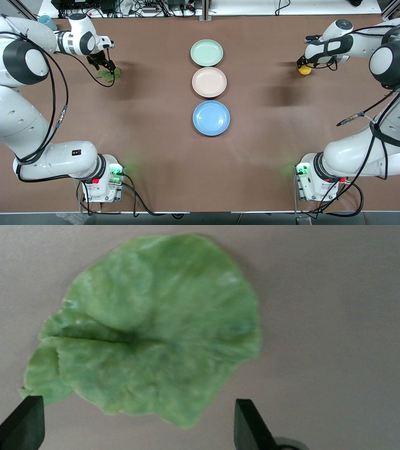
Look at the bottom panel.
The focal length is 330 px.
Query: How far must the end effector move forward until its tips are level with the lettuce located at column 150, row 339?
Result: 23 millimetres.
